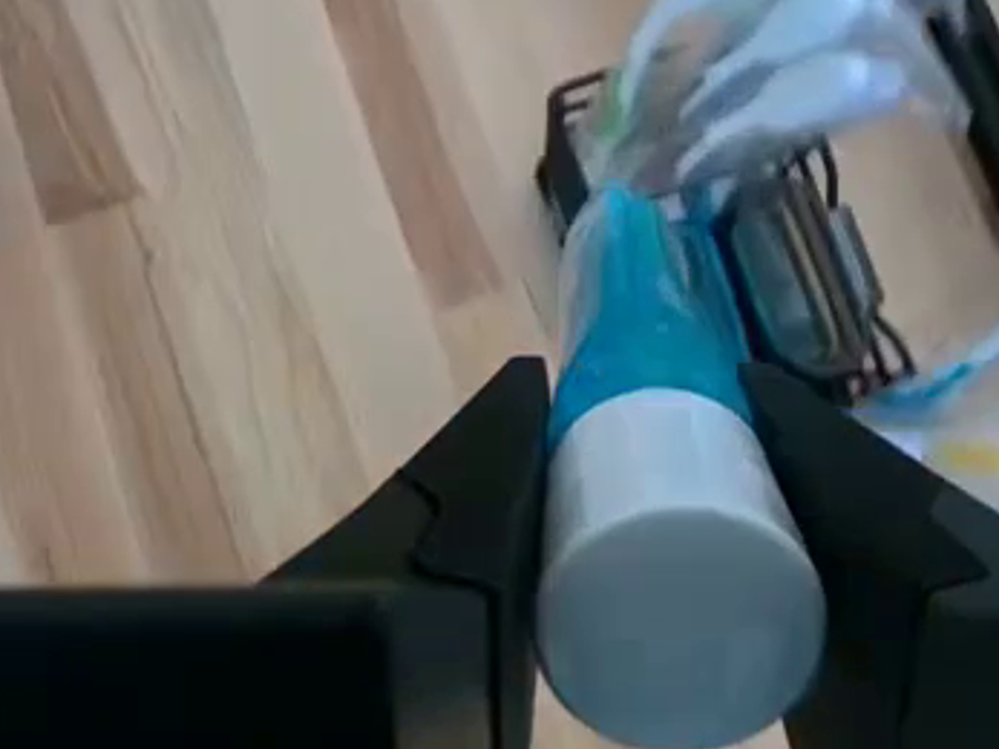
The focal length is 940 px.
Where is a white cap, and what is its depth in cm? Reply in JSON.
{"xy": [683, 620], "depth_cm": 7.0}
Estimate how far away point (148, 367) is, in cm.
35.9
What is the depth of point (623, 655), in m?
0.070
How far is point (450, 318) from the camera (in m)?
0.365
